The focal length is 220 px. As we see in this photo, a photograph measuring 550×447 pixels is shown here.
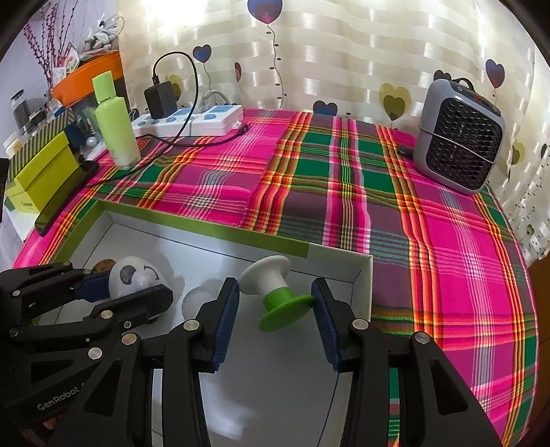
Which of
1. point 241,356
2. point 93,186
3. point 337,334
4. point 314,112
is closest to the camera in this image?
point 337,334

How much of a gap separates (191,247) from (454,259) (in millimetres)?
230

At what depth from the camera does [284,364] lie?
0.105m

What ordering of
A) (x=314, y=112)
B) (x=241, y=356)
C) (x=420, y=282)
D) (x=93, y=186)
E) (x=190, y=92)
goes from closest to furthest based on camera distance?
1. (x=241, y=356)
2. (x=420, y=282)
3. (x=93, y=186)
4. (x=314, y=112)
5. (x=190, y=92)

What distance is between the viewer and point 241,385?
0.097 m

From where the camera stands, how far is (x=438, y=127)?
16.9cm

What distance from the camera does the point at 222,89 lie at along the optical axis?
1.292 ft

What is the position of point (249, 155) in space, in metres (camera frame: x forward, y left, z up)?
(0.251, 0.031, 0.082)

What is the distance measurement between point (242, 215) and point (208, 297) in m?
0.085

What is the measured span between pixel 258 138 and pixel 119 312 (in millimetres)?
265

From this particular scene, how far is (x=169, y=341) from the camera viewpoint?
0.064 metres

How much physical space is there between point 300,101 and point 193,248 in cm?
33.6

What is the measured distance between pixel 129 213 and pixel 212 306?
12.8 centimetres

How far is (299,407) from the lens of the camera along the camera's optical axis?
0.285ft

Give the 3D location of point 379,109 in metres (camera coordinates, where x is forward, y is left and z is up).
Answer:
(0.340, -0.203, 0.223)

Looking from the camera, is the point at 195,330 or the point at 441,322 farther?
the point at 441,322

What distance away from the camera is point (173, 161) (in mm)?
253

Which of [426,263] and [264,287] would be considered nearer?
[264,287]

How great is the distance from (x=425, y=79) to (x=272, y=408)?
18.79 inches

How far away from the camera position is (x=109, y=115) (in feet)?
0.639

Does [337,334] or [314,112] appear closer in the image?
[337,334]

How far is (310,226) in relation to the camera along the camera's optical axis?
0.173 m

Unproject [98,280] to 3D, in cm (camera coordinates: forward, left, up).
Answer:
(10.1, 11.5, -3.6)
